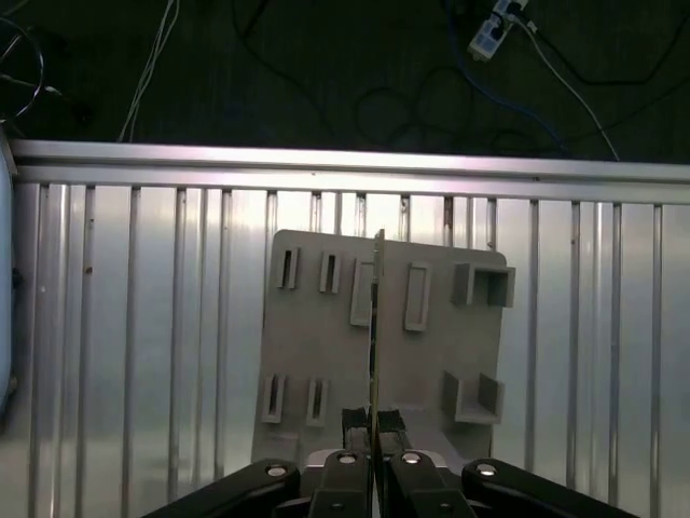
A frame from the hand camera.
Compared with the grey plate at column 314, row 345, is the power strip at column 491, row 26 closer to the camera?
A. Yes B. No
B
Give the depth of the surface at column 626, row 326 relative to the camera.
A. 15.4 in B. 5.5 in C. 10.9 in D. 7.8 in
A
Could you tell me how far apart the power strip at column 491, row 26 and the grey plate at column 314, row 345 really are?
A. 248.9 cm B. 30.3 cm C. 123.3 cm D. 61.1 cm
C
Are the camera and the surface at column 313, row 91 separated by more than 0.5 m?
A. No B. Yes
B
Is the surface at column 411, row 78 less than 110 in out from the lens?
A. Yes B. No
A
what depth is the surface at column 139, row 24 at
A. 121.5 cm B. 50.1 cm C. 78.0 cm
A
